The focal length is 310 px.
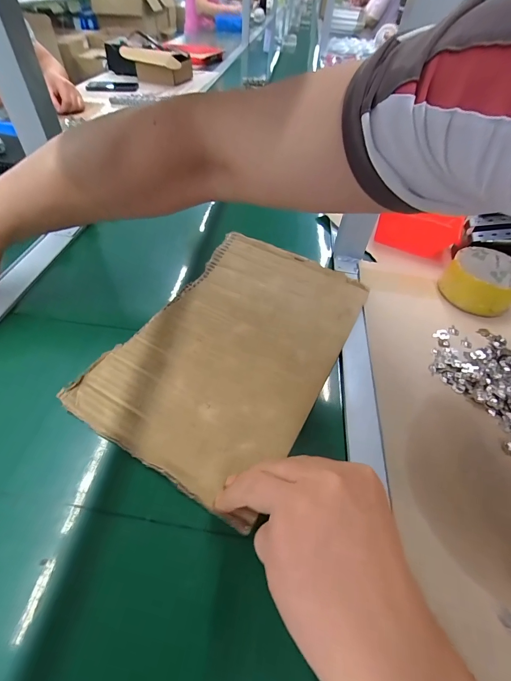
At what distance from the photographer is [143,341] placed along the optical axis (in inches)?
13.67

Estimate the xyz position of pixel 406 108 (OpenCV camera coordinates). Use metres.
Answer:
(0.078, -0.121, 0.164)

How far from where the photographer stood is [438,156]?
0.171m

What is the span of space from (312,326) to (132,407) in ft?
0.707

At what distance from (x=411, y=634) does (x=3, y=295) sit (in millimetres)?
492

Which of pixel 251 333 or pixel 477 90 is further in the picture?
pixel 251 333

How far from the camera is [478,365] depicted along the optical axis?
356 millimetres

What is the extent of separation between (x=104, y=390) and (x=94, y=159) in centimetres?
21.1

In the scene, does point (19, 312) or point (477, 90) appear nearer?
point (477, 90)

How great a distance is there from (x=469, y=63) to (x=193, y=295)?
31.8 centimetres

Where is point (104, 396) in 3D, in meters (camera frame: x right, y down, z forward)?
(-0.149, 0.055, 0.306)

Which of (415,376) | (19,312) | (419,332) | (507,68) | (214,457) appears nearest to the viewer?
(507,68)

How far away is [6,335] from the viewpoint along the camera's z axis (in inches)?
17.88

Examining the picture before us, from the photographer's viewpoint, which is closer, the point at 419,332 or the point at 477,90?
the point at 477,90

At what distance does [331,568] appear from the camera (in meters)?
0.157

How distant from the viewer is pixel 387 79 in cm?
16.9

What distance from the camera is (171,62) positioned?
43.16 inches

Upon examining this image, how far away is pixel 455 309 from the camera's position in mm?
420

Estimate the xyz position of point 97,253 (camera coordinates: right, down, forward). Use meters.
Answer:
(-0.294, -0.160, 0.566)

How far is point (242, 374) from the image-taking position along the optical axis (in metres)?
0.330

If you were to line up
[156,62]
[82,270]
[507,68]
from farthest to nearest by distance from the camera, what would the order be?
1. [156,62]
2. [82,270]
3. [507,68]

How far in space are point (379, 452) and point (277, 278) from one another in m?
0.244

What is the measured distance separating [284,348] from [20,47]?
441 millimetres
